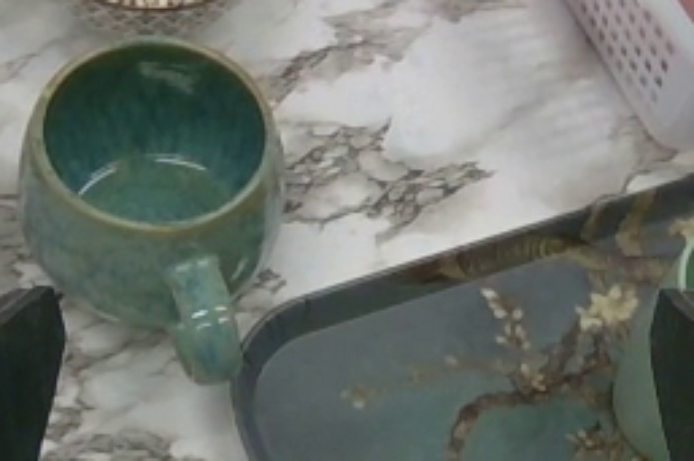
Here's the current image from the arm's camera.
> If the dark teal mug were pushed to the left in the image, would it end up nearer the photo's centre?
No.
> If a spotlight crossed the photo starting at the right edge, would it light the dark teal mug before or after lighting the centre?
After.
